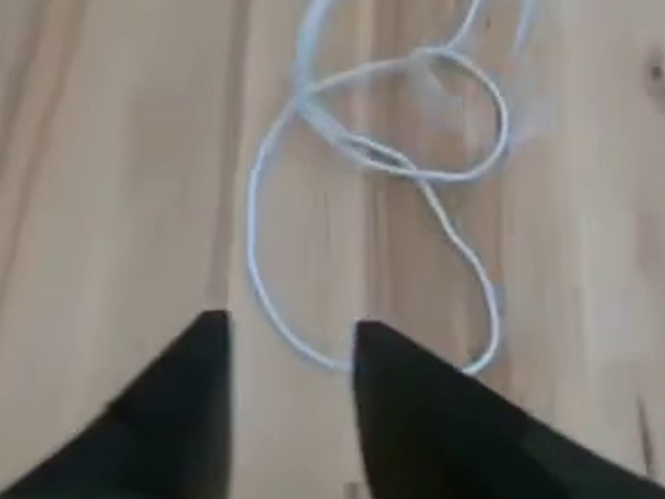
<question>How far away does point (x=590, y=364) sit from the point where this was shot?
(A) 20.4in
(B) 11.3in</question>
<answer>(B)</answer>
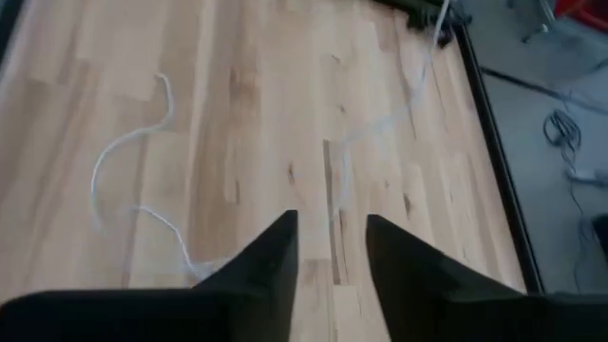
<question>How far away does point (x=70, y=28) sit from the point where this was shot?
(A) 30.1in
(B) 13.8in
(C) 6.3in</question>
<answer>(B)</answer>
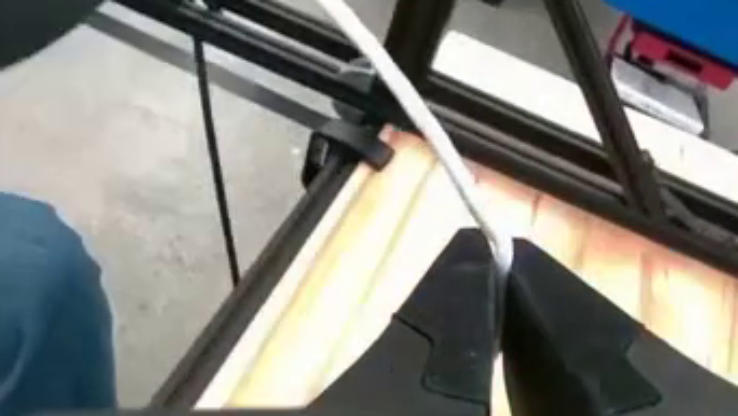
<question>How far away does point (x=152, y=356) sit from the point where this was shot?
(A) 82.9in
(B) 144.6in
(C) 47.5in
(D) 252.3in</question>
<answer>(C)</answer>
